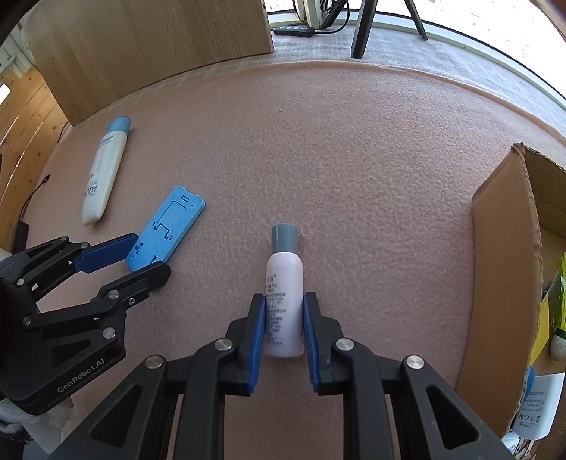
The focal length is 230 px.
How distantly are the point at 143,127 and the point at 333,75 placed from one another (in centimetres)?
23.8

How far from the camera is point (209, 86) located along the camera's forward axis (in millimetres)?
237

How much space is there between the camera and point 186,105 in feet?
0.753

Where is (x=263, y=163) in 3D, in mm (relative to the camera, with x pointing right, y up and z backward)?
(-14, 50, -168)

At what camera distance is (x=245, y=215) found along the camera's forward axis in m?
0.154

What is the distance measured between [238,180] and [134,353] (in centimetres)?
15.8

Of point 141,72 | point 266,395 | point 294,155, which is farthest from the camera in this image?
point 141,72

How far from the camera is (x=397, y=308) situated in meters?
0.114

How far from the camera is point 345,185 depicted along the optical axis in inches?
5.88

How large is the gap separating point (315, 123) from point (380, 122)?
0.055m

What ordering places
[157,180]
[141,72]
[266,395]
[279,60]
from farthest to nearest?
[141,72] → [279,60] → [157,180] → [266,395]

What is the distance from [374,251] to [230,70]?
28.8 centimetres

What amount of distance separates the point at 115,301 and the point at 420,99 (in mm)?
290

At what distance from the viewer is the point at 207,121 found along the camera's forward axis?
20.5cm

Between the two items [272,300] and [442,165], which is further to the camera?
[442,165]

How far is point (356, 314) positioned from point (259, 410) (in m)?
0.083

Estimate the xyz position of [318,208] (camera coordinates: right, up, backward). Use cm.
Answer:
(2.2, 1.4, -14.7)

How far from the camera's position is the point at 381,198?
0.462 feet

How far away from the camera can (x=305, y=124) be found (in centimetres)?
17.7

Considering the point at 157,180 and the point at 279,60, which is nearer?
the point at 157,180

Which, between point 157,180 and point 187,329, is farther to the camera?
point 157,180

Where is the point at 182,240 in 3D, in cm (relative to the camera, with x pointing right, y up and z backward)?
(-7.3, -0.7, -15.8)

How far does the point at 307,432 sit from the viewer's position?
9.5 centimetres
